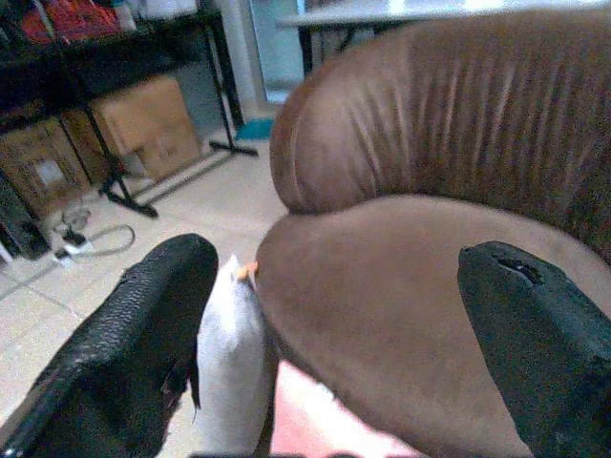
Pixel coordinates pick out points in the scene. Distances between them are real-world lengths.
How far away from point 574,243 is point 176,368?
80.2cm

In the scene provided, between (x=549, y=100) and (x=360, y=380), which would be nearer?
(x=360, y=380)

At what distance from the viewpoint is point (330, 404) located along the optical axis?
0.549 meters

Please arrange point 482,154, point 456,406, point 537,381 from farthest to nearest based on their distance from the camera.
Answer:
1. point 482,154
2. point 456,406
3. point 537,381

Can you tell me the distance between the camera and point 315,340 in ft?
1.954

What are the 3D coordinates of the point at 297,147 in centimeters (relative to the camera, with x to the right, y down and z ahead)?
(-2.4, -16.5, 79.4)

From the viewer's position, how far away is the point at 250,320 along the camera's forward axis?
0.667 m

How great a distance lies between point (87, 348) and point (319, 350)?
0.554 metres

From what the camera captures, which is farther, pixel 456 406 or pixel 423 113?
pixel 423 113

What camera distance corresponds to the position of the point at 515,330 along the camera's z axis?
0.077m

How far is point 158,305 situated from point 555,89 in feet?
2.668

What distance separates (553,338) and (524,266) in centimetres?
1.7

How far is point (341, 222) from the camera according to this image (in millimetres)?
806

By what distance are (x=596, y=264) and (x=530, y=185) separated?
181mm

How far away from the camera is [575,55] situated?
0.668m

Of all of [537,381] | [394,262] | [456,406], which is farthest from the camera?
[394,262]

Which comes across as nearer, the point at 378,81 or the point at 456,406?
the point at 456,406

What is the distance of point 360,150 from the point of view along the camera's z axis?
0.835m

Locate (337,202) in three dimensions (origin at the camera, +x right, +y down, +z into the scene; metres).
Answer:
(0.063, -0.056, 0.858)

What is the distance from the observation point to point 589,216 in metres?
0.664

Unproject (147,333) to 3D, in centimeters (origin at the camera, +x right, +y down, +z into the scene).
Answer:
(-2.7, 1.8, 6.5)

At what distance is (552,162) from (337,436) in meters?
0.598

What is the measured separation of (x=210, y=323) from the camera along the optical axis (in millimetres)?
664
